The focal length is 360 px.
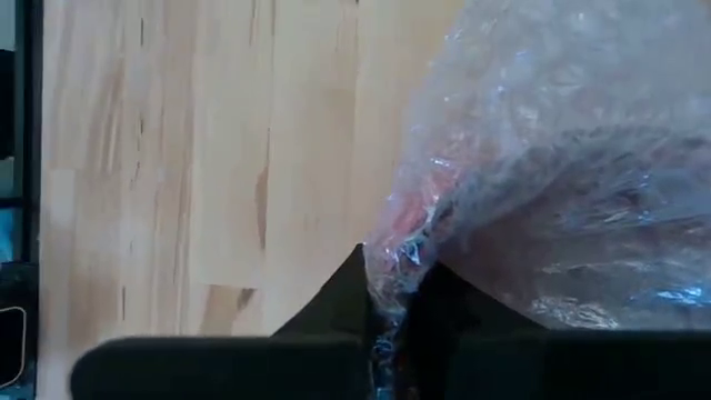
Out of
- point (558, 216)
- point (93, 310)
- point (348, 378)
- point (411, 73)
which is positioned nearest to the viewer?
point (348, 378)

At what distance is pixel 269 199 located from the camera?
185 mm

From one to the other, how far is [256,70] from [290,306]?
122 millimetres

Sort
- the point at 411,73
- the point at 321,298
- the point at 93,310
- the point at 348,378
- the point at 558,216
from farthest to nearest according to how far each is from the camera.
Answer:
the point at 93,310 > the point at 411,73 > the point at 558,216 > the point at 321,298 > the point at 348,378

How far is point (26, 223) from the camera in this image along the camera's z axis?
0.21 m

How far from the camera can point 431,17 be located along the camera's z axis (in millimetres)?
169

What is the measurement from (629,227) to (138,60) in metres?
0.24

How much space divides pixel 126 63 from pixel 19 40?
7.1 centimetres

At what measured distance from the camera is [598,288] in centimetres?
13.6

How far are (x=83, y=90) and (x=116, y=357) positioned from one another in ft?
0.74

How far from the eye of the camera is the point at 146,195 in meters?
0.20

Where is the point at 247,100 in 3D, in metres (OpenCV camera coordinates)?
(-0.055, -0.052, 0.186)

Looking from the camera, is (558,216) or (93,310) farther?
(93,310)

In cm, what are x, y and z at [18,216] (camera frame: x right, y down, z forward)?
(-19.5, 0.9, 20.8)

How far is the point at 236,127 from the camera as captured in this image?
0.19 m

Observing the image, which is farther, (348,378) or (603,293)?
(603,293)

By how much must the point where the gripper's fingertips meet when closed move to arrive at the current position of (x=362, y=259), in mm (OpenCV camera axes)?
(-8, -4, -19)

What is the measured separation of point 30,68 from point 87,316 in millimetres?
147

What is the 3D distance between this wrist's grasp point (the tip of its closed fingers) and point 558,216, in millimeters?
71

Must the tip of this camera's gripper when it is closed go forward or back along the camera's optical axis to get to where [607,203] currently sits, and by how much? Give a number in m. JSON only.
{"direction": "forward", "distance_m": 0.023}

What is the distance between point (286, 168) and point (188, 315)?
0.319ft

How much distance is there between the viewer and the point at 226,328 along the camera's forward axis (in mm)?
192

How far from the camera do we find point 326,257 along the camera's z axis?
7.14 inches

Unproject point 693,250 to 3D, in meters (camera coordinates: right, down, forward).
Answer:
(0.123, 0.018, 0.129)

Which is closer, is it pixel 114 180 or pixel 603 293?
pixel 603 293

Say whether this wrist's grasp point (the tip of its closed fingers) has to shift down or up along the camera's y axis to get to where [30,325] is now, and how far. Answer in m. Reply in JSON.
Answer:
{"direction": "down", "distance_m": 0.051}

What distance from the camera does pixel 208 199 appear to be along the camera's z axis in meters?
0.19
